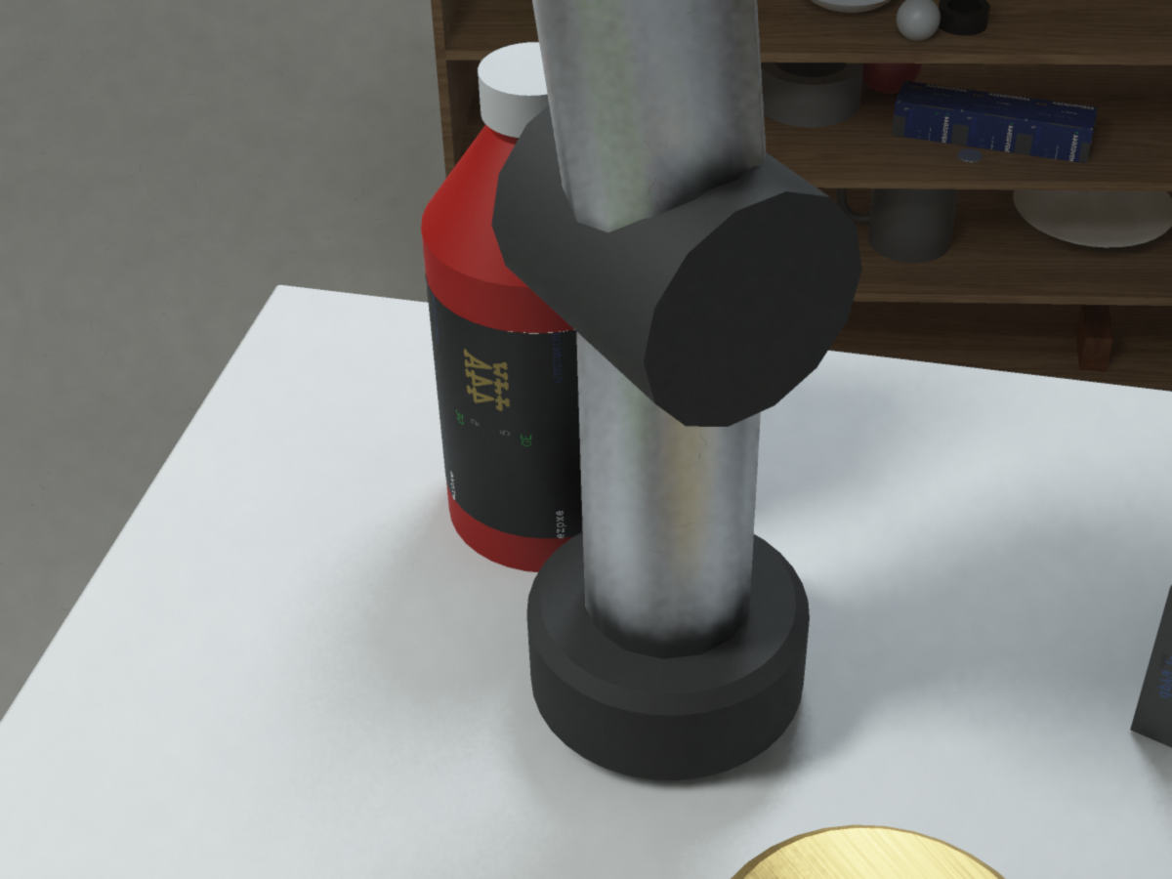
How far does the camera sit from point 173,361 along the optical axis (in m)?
2.14

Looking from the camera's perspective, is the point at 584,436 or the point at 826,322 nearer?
the point at 826,322

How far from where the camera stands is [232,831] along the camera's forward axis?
465mm

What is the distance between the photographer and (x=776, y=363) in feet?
1.30

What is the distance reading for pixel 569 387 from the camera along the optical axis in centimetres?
49.1

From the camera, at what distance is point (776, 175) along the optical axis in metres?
0.38

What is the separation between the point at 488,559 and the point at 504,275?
112mm

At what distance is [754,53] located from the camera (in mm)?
358

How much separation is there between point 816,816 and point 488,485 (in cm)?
14.0

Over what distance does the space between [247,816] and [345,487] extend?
135 millimetres

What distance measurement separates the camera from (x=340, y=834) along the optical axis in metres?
0.46

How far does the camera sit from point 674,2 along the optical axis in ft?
1.10

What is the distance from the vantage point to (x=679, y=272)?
0.36 m

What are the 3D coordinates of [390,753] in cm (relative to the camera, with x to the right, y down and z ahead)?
(-5.5, 8.9, 48.4)

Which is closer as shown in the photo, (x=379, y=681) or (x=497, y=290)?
(x=497, y=290)

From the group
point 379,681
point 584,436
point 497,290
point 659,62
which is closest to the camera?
point 659,62

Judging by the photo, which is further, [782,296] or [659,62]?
[782,296]

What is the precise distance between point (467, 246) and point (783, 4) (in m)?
1.25

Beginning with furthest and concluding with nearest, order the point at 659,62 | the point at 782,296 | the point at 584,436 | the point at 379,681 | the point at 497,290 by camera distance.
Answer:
the point at 379,681, the point at 497,290, the point at 584,436, the point at 782,296, the point at 659,62

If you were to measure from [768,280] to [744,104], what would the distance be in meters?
0.04

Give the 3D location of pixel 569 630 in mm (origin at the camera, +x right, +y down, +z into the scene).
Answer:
(-4, 53, 471)

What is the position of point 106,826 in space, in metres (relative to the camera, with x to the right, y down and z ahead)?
(-0.131, 0.106, 0.467)

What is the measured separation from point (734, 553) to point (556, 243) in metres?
0.10
